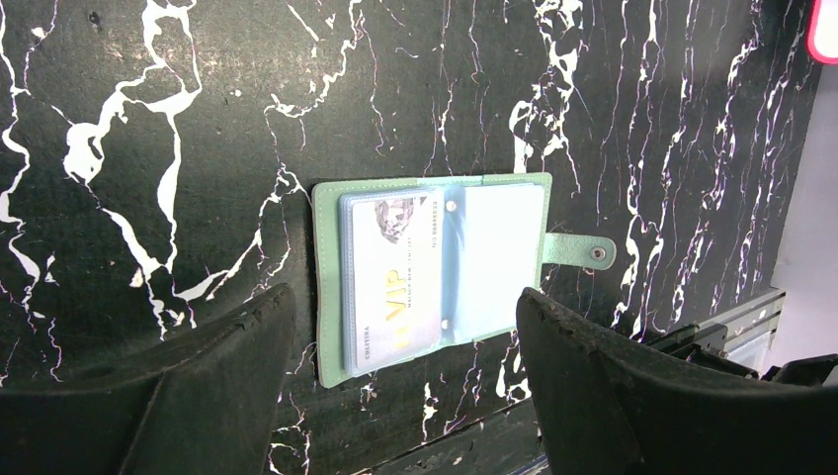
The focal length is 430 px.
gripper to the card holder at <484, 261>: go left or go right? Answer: Right.
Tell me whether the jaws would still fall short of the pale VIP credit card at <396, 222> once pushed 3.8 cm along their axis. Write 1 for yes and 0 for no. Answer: 1
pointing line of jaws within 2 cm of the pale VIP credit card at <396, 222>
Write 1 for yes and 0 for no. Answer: 0
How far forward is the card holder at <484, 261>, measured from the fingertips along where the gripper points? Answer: 0.072 m.
